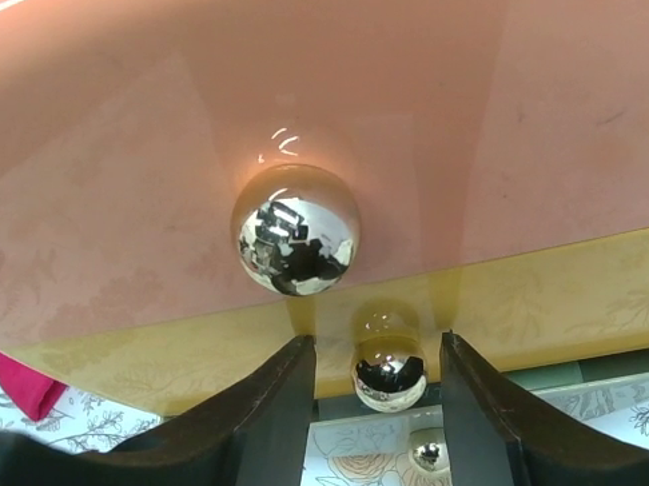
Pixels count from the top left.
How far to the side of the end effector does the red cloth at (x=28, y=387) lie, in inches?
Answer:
9.2 left
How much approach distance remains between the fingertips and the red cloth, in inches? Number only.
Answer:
3.3
